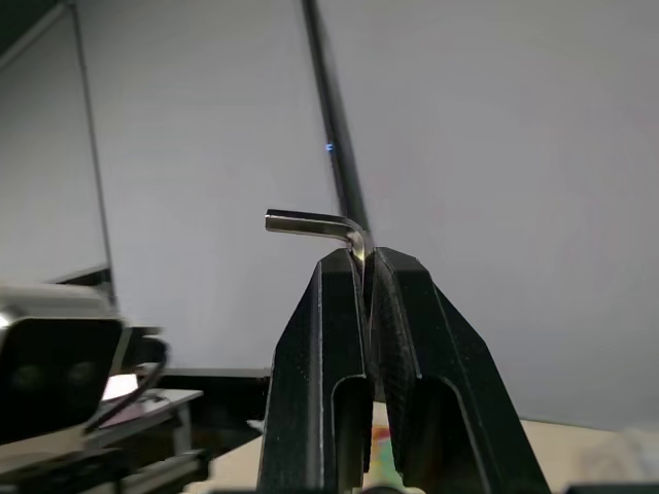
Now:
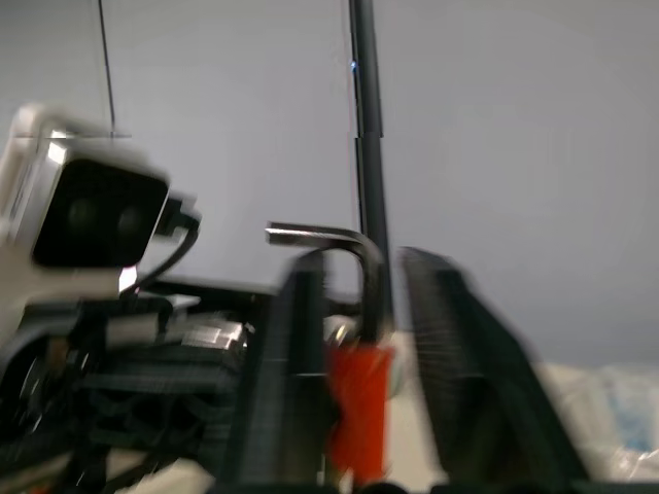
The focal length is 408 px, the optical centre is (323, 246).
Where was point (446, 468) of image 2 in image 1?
on the gripper
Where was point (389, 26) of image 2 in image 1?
[358, 110]
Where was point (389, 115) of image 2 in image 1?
[369, 190]
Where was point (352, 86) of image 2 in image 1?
[331, 168]
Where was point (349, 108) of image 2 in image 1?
[330, 188]
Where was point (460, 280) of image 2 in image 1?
on the gripper
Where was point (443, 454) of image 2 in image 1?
on the gripper
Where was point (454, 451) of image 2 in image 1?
on the gripper
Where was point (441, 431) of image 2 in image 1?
on the gripper
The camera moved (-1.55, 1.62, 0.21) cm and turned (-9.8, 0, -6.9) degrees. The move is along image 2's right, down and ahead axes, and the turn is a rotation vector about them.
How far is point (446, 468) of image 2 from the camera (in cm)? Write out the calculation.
In image 1: it moves with the camera, so can't triangulate
Depth ≈ 7.1 cm
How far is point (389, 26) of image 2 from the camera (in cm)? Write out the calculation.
In image 1: (358, 110)
Lens distortion: small
Without the rotation = (358, 110) rotated by (9.8, 0, 6.9) degrees = (382, 33)
Shift in x = 382 - 389 = -7 px, too small to triangulate
Depth ≈ 82.1 cm
